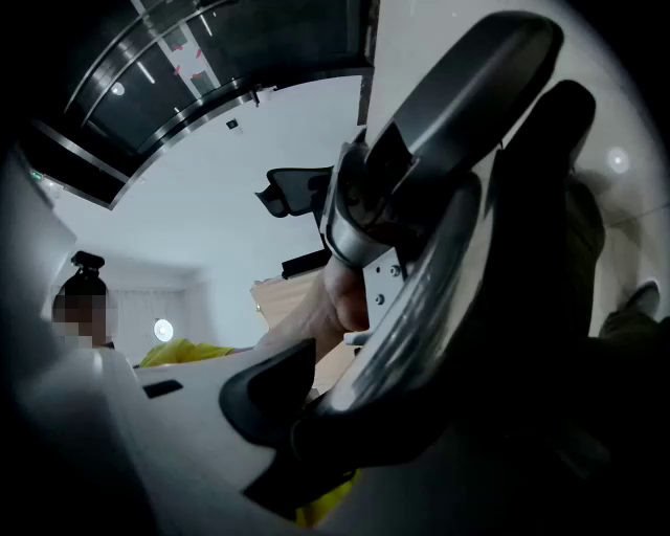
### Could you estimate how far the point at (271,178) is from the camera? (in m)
0.871 metres

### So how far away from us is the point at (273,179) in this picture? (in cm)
88.5 centimetres

